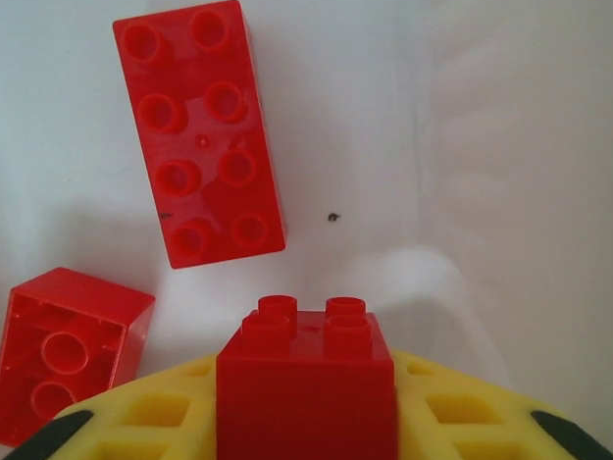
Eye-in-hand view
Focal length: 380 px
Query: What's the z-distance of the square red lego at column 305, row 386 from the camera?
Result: 0.065 m from the camera.
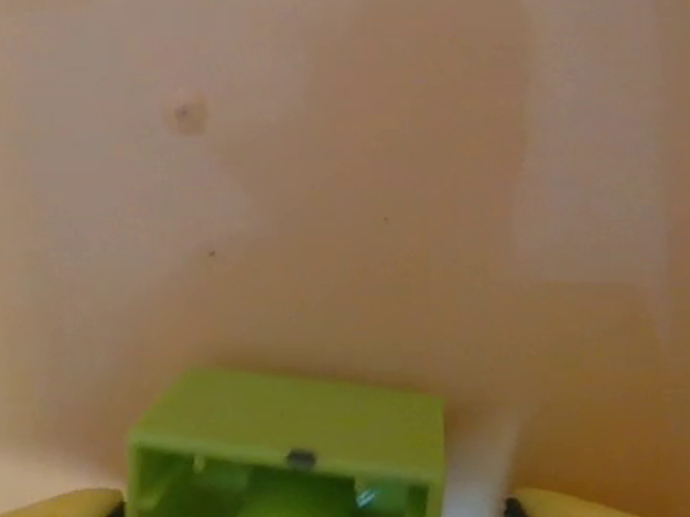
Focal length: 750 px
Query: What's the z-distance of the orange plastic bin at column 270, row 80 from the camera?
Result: 0.087 m from the camera.
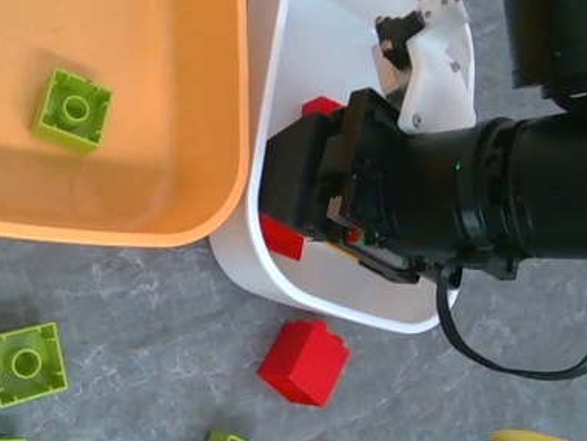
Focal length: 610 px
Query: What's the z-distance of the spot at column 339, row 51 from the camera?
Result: 0.447 m from the camera.
